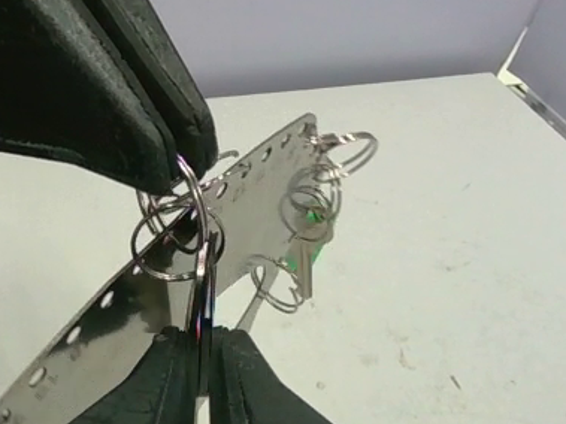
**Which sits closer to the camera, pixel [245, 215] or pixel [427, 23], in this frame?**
pixel [245, 215]

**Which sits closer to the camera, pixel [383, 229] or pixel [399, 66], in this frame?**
pixel [383, 229]

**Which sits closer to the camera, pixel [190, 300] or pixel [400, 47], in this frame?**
pixel [190, 300]

